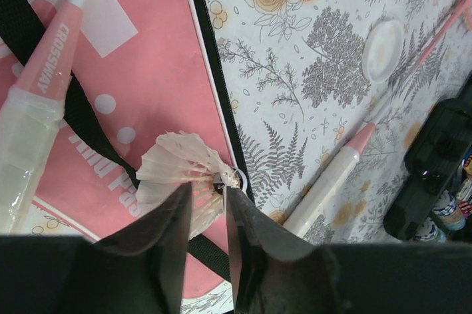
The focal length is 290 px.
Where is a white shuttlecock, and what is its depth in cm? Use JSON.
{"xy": [179, 161], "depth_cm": 16.5}
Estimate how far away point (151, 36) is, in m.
0.165
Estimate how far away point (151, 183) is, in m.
0.166
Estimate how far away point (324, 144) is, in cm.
32.2
